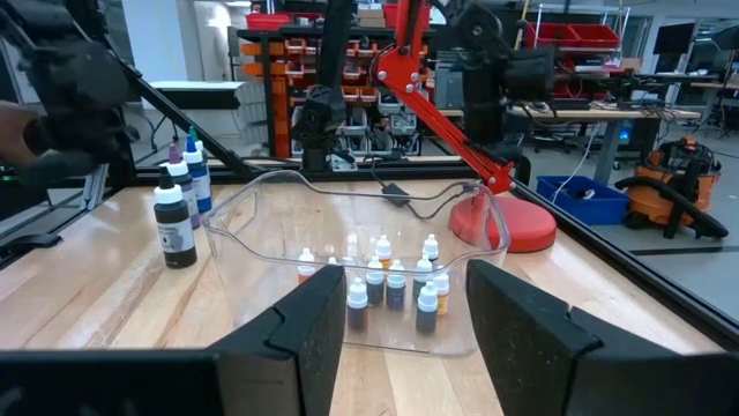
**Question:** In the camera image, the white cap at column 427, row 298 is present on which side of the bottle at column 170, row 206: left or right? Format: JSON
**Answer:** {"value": "right"}

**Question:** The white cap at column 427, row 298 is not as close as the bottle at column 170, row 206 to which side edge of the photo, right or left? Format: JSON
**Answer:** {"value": "left"}

